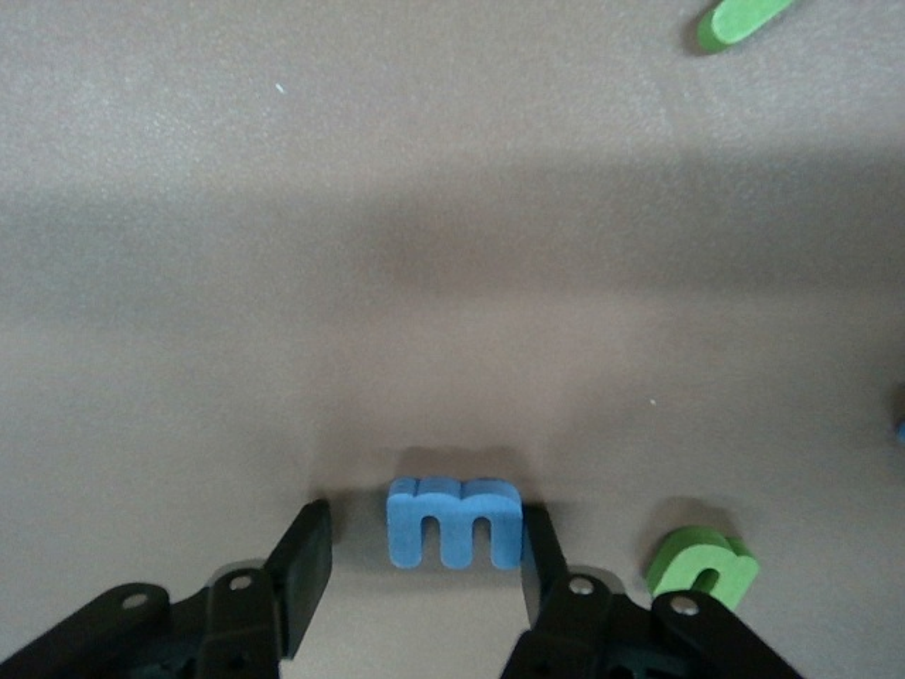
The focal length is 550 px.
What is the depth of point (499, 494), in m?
0.142
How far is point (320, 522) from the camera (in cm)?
14.7
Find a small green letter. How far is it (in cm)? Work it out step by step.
Location: (699, 559)
Edges: (655, 557), (755, 574)
Apparent size = sqrt((755 - 655)^2 + (574 - 557)^2) = 101 px
True size: about 2.6 cm
Depth = focal length * true size / apparent size = 550 * 2.6 / 101 = 14.2 cm
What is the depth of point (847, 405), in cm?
13.8
